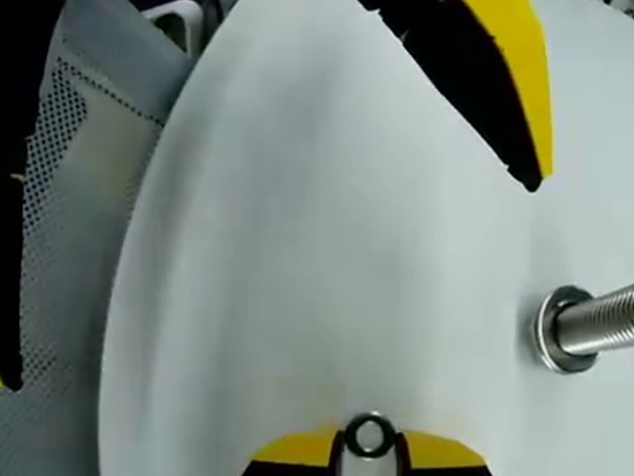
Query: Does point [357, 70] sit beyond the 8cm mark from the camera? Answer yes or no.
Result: yes
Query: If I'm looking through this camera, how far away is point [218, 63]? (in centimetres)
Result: 20cm
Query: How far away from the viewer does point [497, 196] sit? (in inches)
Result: 6in
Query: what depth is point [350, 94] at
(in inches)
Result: 7in
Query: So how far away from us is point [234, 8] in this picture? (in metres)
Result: 0.23m
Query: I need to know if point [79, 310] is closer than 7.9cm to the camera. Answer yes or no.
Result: no
